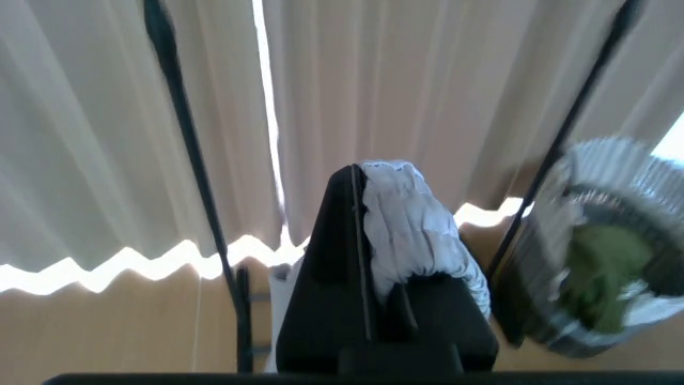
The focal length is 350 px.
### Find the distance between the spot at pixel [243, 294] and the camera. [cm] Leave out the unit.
103

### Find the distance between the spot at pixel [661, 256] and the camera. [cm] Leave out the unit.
85

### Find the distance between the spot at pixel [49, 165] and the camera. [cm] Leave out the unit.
83

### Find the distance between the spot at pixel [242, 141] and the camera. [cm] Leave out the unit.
88

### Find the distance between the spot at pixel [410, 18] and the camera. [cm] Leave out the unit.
74

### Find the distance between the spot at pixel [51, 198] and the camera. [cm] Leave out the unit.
87

